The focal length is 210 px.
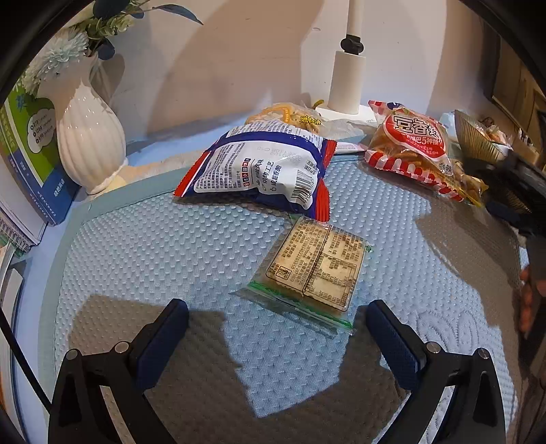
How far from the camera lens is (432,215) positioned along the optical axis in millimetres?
149

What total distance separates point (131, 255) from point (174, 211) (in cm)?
4.9

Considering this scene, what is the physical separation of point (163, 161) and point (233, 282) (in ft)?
0.617

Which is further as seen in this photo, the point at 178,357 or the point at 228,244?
the point at 228,244

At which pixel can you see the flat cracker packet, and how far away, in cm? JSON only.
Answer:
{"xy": [312, 266], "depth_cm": 10.6}

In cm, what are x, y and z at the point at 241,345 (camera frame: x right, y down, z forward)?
(-1.6, 5.4, 9.6)

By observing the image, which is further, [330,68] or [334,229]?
[330,68]

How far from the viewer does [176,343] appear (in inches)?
3.46

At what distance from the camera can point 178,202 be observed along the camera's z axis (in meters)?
0.159

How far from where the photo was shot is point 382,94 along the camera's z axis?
0.978 feet

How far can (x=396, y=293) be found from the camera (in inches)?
4.35

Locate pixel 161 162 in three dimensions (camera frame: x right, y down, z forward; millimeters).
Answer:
(-134, -91, 215)

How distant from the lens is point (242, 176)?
0.135 metres

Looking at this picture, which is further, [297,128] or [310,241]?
[297,128]

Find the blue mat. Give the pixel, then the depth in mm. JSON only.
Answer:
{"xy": [137, 260], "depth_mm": 125}

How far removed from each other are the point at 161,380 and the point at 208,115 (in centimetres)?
36.4

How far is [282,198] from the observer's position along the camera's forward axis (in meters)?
0.142

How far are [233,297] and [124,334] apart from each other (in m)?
0.074

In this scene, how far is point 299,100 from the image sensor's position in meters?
0.309
